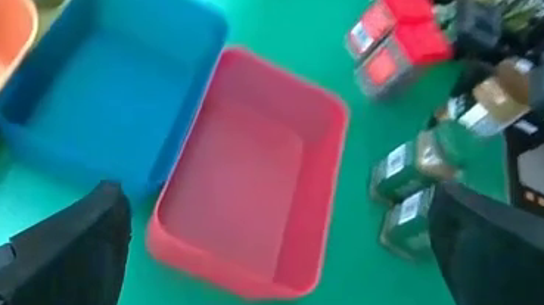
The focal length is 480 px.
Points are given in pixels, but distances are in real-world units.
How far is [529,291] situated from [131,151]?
1.166ft

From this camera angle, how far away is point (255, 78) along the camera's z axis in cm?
43.2

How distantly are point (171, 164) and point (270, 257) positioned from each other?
0.126 m

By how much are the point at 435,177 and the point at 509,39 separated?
0.501 ft

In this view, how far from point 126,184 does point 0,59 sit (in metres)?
0.162

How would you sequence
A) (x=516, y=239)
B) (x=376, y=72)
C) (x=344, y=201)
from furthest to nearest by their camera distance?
(x=376, y=72) > (x=344, y=201) > (x=516, y=239)

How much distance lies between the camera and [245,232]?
1.339 ft

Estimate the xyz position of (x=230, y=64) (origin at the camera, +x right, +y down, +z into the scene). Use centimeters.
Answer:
(-3.8, -7.9, 42.1)

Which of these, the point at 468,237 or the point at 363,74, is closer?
the point at 468,237

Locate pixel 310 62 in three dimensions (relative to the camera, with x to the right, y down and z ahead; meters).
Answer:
(0.042, -0.103, 0.544)

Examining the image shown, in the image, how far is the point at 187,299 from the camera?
366 millimetres

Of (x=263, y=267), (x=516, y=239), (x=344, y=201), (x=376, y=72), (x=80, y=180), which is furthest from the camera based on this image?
(x=376, y=72)

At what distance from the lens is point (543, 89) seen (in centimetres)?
39.1

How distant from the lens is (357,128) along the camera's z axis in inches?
20.79

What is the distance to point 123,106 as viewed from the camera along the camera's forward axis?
41.0 cm

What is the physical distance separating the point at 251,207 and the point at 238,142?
0.063 m

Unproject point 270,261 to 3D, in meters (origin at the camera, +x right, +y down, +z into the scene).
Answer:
(-0.002, 0.091, 0.408)

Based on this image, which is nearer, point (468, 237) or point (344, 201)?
point (468, 237)

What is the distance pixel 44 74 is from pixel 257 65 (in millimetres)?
179

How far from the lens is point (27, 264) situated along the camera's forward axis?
0.065 m

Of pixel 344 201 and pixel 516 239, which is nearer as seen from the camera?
pixel 516 239

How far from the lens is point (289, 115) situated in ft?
1.508

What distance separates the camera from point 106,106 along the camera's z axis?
40.3 centimetres
